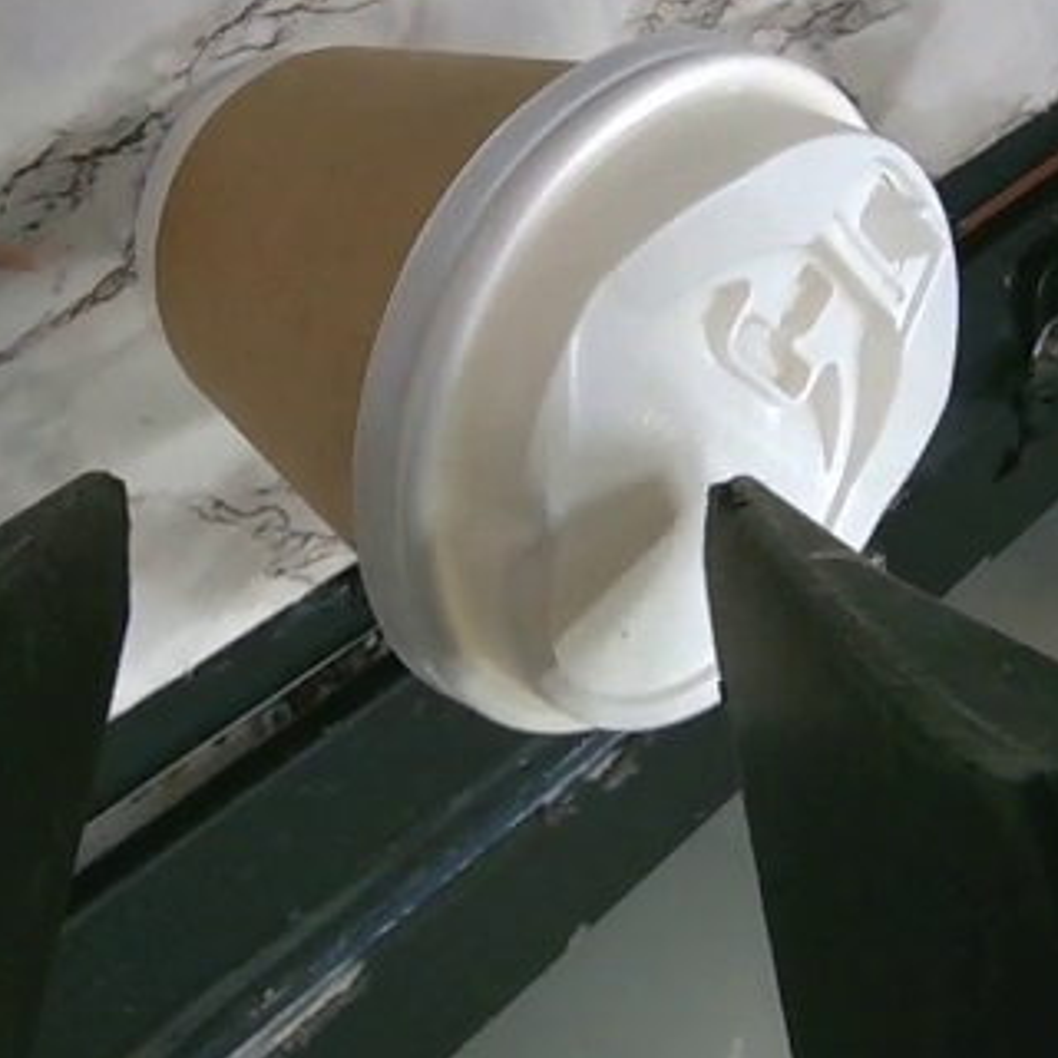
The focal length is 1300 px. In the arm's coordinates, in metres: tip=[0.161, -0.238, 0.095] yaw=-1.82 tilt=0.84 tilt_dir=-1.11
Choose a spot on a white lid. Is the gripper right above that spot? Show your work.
White lid: at (679, 289)
Spot straight below the gripper: (416, 503)
Gap right in the picture: about 0.021 m
Gap up in the picture: about 0.026 m
Picture right, in the arm's axes = (cos(yaw), sin(yaw)) = (cos(-1.82), sin(-1.82)) = (-0.247, -0.969)
Picture up, in the arm's axes = (-sin(yaw), cos(yaw)) = (0.969, -0.247)
Move = gap right * picture right + gap up * picture up = 0.021 * (-0.247, -0.969) + 0.026 * (0.969, -0.247) = (0.020, -0.027) m
Goal = tip + move = (0.161, -0.238) + (0.020, -0.027) = (0.181, -0.265) m
Distance to move = sqrt(0.020^2 + (-0.027)^2) = 0.034 m
Lined up (within 0.02 m)? 0.034 >= 0.02, so no
